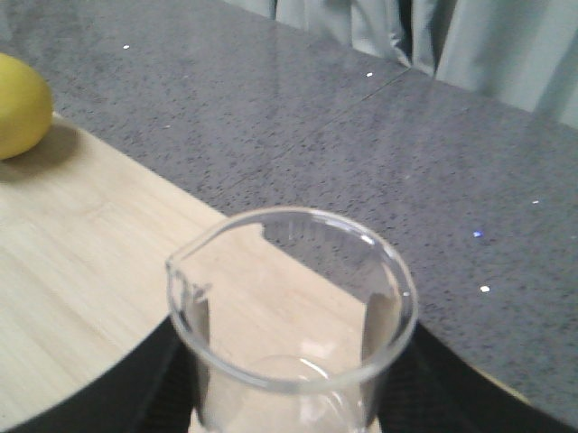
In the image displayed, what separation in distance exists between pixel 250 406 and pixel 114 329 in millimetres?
149

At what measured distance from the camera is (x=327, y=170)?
346mm

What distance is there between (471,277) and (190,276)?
217mm

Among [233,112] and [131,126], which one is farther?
[233,112]

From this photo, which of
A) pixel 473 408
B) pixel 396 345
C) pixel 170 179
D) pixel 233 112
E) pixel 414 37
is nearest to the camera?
pixel 473 408

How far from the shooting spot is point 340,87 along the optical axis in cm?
45.4

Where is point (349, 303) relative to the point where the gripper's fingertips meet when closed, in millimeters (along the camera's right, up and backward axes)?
(19, -1, -33)

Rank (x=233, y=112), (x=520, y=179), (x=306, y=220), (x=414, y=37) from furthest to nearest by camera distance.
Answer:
(x=414, y=37) > (x=233, y=112) > (x=520, y=179) > (x=306, y=220)

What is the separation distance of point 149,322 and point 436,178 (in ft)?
0.79

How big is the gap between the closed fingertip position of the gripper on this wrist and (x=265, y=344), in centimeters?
2.2

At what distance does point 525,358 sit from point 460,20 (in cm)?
33.8

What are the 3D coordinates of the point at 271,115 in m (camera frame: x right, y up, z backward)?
(-0.019, 0.083, -0.402)

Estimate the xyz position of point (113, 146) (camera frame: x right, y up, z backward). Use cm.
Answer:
(-13.9, 4.7, -34.6)

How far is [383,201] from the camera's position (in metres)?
0.32

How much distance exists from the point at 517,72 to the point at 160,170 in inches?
14.50

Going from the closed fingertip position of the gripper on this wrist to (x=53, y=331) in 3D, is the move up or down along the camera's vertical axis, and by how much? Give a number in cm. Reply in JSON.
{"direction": "down", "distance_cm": 2.6}

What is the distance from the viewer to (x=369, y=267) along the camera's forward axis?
0.377ft

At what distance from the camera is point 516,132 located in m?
0.41

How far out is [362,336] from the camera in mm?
137

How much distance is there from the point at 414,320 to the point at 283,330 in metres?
0.05

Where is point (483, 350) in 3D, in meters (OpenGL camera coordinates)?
(0.100, -0.075, -0.234)

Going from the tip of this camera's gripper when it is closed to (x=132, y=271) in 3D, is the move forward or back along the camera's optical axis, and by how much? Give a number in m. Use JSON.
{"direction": "forward", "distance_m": 0.118}

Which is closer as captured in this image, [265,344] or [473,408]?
[473,408]

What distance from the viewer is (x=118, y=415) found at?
66mm

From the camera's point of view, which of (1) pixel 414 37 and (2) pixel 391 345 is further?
(1) pixel 414 37

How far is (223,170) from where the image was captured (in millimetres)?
335

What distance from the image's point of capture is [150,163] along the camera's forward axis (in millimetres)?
334
